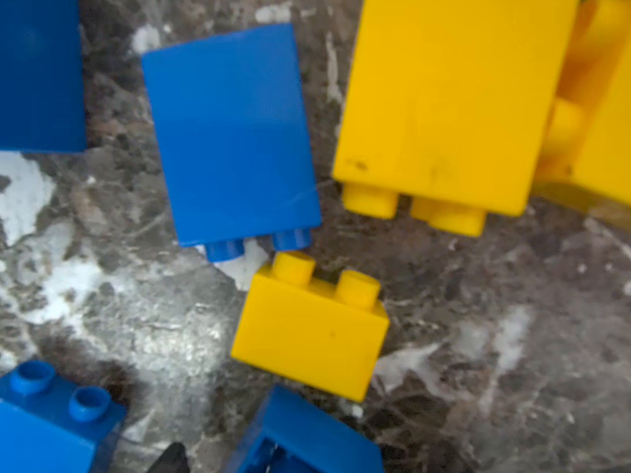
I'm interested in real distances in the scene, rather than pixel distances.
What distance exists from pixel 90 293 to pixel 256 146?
0.204 feet

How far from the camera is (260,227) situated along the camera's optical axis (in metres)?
0.08

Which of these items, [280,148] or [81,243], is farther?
[81,243]

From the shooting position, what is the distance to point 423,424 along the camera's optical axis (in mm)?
104

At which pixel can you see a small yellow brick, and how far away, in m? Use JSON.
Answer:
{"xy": [310, 333], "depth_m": 0.085}

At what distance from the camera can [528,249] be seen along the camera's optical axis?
0.10 metres

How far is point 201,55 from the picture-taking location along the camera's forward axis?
3.05 inches

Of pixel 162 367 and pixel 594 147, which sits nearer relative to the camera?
pixel 594 147

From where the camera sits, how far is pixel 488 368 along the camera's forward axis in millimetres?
101

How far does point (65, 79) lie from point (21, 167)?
0.03 meters

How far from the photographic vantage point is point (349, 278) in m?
0.09

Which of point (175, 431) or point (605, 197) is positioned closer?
point (605, 197)

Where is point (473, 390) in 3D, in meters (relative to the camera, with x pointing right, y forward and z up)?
(0.041, 0.102, -0.038)

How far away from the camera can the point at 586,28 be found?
6.3 centimetres

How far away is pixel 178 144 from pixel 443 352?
7.9 cm

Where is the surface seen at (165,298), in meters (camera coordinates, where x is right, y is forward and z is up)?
(-0.040, 0.102, -0.015)

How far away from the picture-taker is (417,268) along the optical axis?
9.8 cm

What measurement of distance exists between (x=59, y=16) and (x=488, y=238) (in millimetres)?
110
